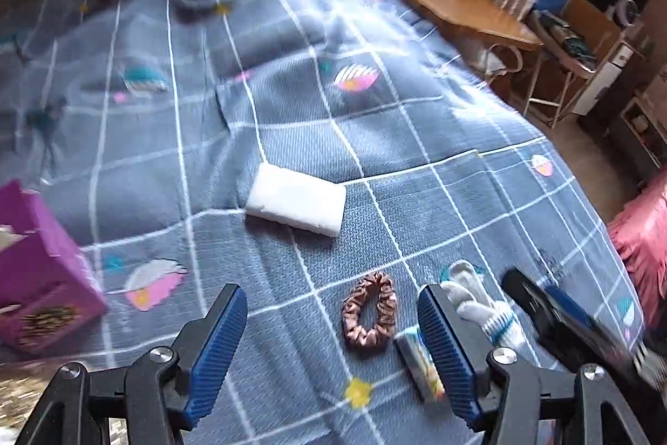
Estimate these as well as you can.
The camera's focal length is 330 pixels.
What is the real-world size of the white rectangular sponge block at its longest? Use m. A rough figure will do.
0.10 m.

